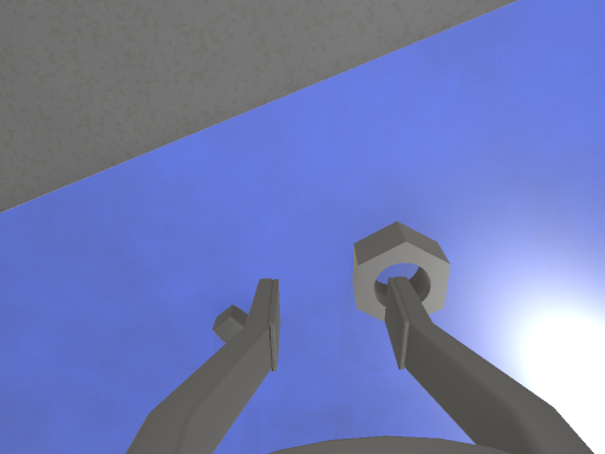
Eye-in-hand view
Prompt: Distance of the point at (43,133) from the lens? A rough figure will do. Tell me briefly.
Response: Close to 176 millimeters.

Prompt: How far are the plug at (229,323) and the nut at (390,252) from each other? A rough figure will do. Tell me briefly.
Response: It's about 84 millimeters.

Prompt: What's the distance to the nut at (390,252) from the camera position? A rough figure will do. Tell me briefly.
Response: Around 171 millimeters.

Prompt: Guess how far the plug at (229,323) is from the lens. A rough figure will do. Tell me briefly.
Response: Around 199 millimeters.

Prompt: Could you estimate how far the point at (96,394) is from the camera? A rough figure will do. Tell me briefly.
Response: Roughly 238 millimeters.

